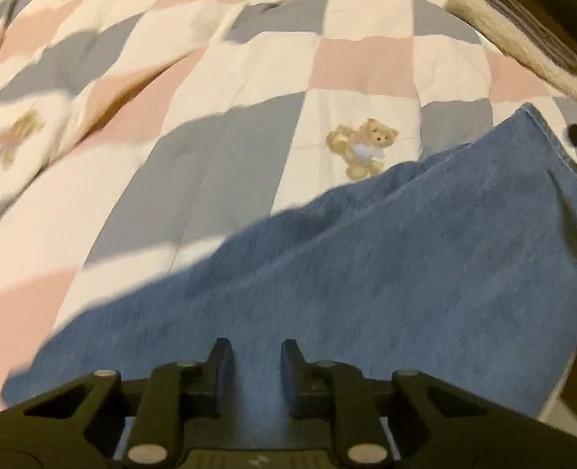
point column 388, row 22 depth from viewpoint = 43.4 centimetres
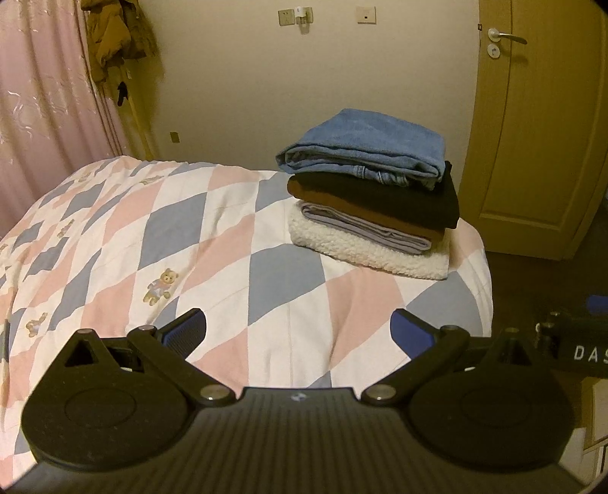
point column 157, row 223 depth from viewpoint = 53.3 centimetres
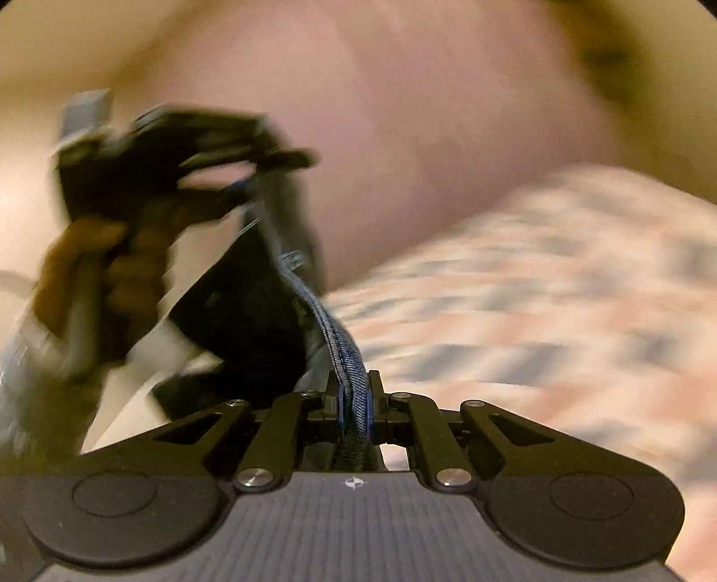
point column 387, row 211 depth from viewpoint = 184.4 centimetres
